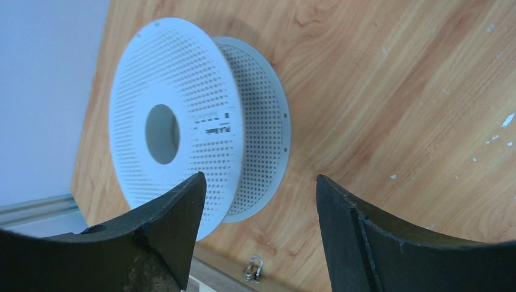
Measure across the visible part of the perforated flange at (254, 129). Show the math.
Physical span ≈ 15.8 cm
Endpoints: (250, 46), (259, 210)
Span in pixels = √((259 − 250)² + (210 − 46)²) = 164 px
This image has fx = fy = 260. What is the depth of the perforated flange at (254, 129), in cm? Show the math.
Depth = focal length × physical span ÷ span in pixels = 260 × 15.8 ÷ 164 = 25.0 cm
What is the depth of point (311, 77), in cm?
21.7
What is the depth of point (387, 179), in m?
0.189
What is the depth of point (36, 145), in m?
0.469
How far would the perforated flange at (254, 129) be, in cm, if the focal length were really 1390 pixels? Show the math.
Depth = focal length × physical span ÷ span in pixels = 1390 × 15.8 ÷ 164 = 133.9 cm
